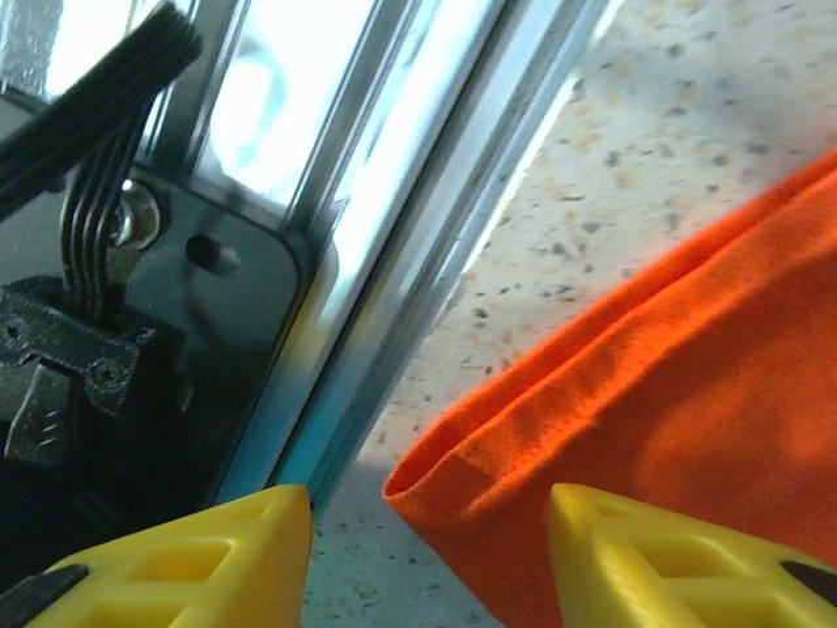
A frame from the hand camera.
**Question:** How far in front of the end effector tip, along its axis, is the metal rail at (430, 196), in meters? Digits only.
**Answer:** 0.04

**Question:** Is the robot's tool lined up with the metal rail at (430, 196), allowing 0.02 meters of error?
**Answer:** No

